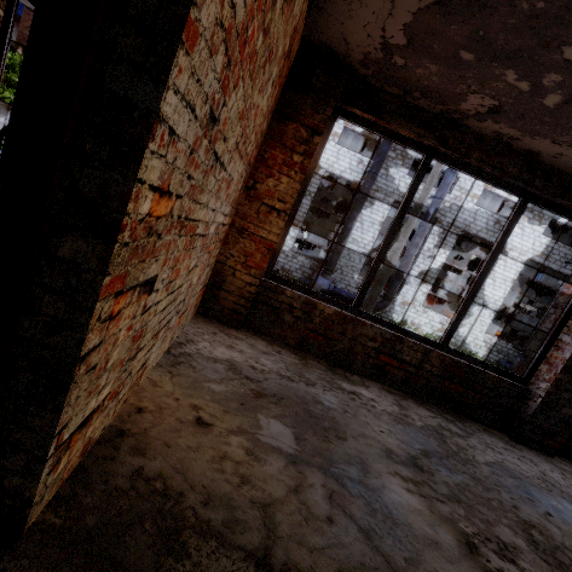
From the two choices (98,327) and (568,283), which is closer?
(98,327)

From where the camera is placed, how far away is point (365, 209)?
2436 cm

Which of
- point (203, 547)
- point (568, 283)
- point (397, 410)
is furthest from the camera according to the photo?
point (568, 283)

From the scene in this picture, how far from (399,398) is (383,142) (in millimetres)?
20384

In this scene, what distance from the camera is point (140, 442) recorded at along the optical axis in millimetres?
1955

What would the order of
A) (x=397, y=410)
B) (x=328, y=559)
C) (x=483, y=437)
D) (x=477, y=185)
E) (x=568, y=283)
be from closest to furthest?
(x=328, y=559)
(x=397, y=410)
(x=483, y=437)
(x=568, y=283)
(x=477, y=185)

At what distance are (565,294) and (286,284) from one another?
3809mm

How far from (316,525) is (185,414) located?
1029mm

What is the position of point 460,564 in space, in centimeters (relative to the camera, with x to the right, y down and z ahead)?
(98, 159, 217)

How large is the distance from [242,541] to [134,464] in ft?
2.05

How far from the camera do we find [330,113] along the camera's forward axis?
4536 mm

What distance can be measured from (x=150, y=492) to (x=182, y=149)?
1.48 metres

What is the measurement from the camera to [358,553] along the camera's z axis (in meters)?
1.88

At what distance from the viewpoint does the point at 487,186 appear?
80.8 ft

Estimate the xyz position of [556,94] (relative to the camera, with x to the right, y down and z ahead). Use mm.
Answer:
(2223, -1561, 3624)

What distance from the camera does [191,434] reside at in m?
2.23

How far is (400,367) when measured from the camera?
206 inches

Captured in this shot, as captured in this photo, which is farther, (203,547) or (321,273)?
(321,273)

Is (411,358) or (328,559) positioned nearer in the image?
(328,559)

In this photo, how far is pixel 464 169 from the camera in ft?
16.5

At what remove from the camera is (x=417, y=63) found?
13.0 ft

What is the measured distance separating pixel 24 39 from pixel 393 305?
95.7 meters

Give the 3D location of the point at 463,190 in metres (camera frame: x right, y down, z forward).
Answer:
(10.30, -5.47, 24.58)
